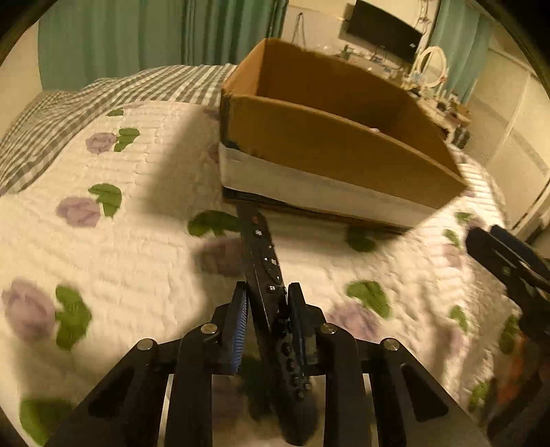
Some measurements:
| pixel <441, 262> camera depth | 0.18 m |
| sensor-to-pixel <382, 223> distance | 0.19 m |
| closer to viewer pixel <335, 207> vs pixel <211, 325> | pixel <211, 325> |
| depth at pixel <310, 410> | 0.07 m |
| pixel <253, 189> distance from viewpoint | 0.16 m |
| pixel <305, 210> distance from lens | 0.19 m |
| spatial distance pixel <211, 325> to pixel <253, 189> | 0.11 m |
